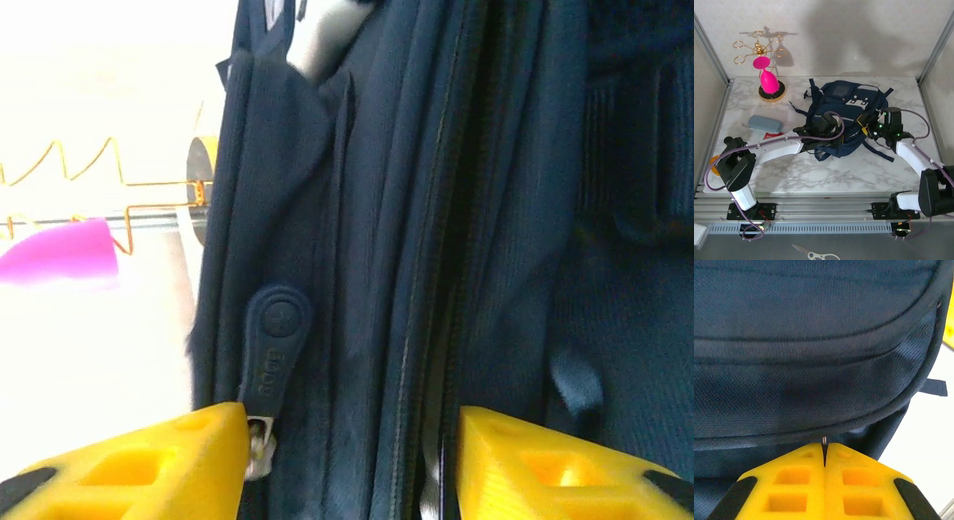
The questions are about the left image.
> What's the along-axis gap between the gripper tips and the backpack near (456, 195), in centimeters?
0.8 cm
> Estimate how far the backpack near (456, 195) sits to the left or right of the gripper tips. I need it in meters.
0.020 m right
